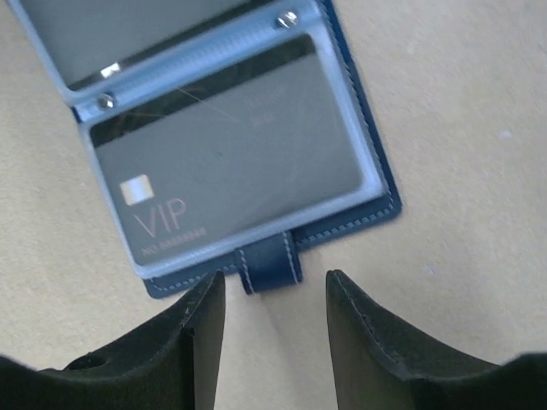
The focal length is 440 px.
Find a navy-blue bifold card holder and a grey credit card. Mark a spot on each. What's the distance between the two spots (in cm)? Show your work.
Navy-blue bifold card holder: pixel (203, 74), depth ≈ 14.8 cm
Grey credit card: pixel (227, 156), depth ≈ 15.0 cm
Gap in the image plane ≈ 2.9 cm
Depth gap = 15.0 - 14.8 = 0.2 cm
Straight-line distance = sqrt(gap in the image plane^2 + depth gap^2) = sqrt(2.9^2 + 0.2^2) = 2.9 cm
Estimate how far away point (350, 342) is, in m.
0.099
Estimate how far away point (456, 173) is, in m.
0.157
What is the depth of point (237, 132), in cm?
14.8
